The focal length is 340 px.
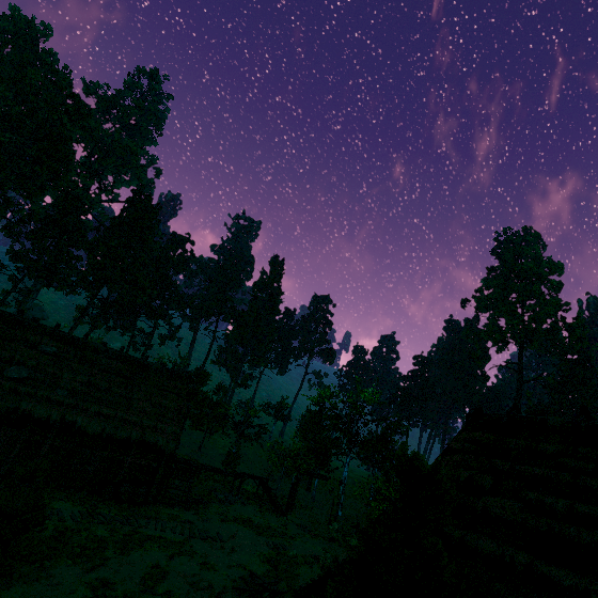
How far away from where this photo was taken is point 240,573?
13.3 m

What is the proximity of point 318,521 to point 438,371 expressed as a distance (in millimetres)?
56547

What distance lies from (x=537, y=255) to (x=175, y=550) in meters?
69.6

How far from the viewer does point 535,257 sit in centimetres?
6082

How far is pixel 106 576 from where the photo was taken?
36.0 ft

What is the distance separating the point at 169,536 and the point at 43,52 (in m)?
74.2

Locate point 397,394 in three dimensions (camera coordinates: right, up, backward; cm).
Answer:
(1795, -1735, -6053)

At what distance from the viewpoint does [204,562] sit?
1324 centimetres

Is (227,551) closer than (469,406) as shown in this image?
Yes

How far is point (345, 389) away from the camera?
68979 millimetres

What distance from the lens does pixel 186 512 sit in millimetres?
19896

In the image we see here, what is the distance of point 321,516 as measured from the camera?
1184 inches

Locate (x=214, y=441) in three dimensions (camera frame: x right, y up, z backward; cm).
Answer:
(-1210, -2051, -4865)

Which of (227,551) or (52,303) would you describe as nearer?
(227,551)

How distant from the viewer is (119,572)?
37.1ft

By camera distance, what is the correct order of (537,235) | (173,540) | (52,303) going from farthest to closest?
(52,303)
(537,235)
(173,540)

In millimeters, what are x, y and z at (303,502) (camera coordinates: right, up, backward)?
(549, -21372, -34979)

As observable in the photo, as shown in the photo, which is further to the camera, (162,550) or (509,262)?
(509,262)

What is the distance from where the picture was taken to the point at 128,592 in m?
10.5

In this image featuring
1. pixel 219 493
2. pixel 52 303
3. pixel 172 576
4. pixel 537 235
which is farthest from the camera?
pixel 52 303

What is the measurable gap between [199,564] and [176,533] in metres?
3.38

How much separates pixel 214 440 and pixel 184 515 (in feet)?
103

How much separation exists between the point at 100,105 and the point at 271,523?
71.9 metres
